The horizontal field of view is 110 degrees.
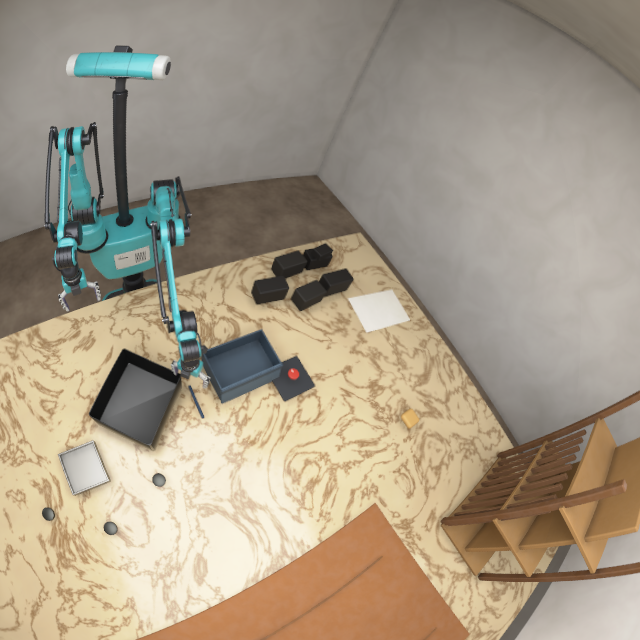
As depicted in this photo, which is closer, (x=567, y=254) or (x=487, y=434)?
(x=487, y=434)

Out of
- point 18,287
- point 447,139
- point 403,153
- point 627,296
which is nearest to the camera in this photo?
point 627,296

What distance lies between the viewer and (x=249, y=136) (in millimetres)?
2865

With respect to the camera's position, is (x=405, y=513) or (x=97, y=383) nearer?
(x=97, y=383)

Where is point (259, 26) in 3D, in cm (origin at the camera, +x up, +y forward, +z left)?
(231.9, 187.0, 47.8)

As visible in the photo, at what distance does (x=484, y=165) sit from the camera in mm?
2254

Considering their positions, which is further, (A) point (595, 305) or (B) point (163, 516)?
(A) point (595, 305)

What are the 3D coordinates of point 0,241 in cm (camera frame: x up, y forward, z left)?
(70.8, 194.4, 288.2)

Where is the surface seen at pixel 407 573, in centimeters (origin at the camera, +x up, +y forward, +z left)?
(-116.7, 118.1, -40.3)

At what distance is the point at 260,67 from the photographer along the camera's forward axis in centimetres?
223.6

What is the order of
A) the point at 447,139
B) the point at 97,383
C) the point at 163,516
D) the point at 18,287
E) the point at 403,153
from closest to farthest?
the point at 163,516, the point at 97,383, the point at 18,287, the point at 447,139, the point at 403,153

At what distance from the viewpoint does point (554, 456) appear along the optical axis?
1.204 metres

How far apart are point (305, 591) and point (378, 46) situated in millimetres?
4143

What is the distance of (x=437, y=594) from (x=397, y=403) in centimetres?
104.6

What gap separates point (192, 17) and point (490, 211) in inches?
108.55

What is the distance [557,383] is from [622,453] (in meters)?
1.434

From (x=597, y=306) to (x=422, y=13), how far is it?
2.891 m

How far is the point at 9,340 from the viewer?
1095mm

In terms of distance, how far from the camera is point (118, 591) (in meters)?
0.789

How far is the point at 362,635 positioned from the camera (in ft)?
3.152

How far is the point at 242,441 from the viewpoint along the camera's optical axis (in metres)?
1.315

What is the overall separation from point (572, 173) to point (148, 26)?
3.141 metres

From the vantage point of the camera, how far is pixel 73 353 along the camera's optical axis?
1216 millimetres
